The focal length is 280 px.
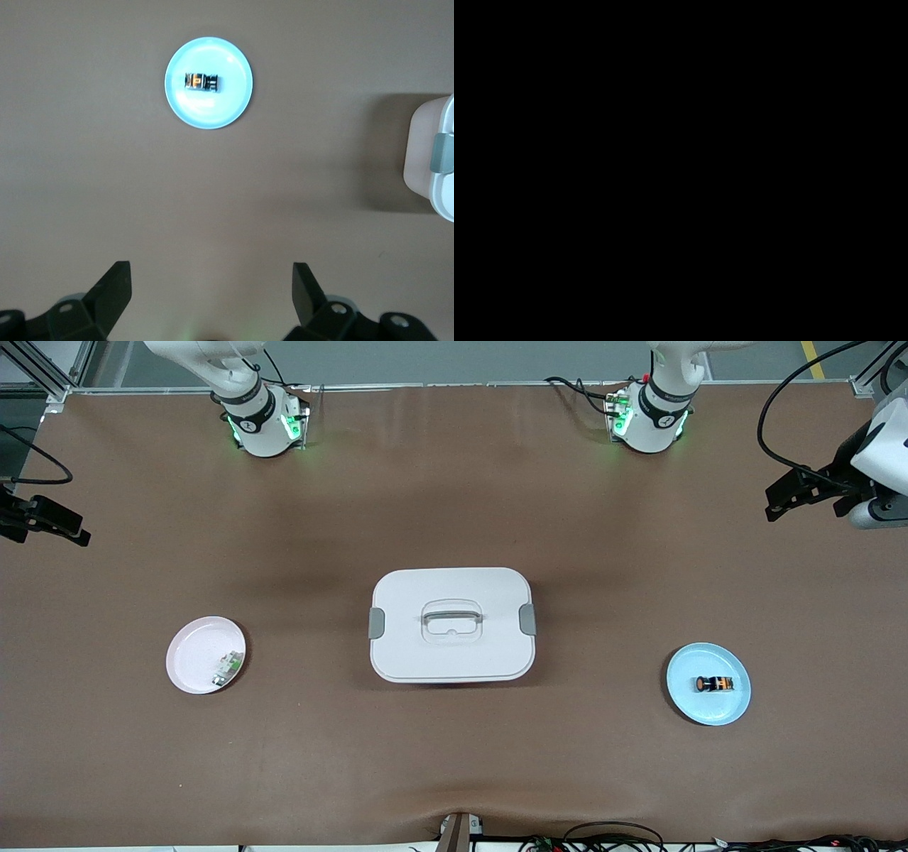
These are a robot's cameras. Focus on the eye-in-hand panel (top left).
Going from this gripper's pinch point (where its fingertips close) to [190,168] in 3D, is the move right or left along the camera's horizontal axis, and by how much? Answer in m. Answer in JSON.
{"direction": "left", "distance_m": 0.078}

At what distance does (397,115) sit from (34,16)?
0.806 metres

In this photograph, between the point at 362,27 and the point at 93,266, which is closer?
the point at 362,27

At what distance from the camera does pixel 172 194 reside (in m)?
0.640

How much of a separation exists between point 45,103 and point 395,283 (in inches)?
35.95

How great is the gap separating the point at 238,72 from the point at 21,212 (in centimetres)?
62.2

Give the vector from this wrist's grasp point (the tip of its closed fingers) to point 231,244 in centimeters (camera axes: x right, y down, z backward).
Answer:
(1.6, 10.6, -48.8)

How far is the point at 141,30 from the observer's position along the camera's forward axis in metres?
0.582

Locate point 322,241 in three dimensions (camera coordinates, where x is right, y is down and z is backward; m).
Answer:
(0.217, 0.159, -0.638)

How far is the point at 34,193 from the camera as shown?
662 mm

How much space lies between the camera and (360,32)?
21.86 inches

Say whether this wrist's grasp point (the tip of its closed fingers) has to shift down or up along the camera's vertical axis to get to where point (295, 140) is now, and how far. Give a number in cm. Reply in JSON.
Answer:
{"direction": "up", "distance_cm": 13.5}

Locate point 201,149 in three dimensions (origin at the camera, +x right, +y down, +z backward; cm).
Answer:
(-6.3, -5.4, -61.7)

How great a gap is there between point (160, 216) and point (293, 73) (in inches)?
17.31

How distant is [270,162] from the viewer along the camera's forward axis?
61.3 cm

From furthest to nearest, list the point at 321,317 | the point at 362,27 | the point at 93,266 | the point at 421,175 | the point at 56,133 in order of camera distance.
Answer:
the point at 93,266
the point at 56,133
the point at 362,27
the point at 421,175
the point at 321,317

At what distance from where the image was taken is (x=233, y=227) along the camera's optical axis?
0.645 m

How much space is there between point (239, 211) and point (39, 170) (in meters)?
0.488

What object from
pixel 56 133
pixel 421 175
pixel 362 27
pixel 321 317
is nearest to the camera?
pixel 321 317

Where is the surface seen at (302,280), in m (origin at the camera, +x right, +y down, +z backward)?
(0.034, 0.050, -0.129)

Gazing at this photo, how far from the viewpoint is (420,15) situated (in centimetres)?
54.3

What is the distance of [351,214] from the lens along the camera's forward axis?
24.47 inches

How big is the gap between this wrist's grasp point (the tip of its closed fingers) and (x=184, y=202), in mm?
486

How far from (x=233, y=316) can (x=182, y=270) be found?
0.175 metres

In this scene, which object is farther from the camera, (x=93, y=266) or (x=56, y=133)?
(x=93, y=266)

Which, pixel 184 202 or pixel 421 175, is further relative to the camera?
pixel 184 202

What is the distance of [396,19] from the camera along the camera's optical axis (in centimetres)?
54.7
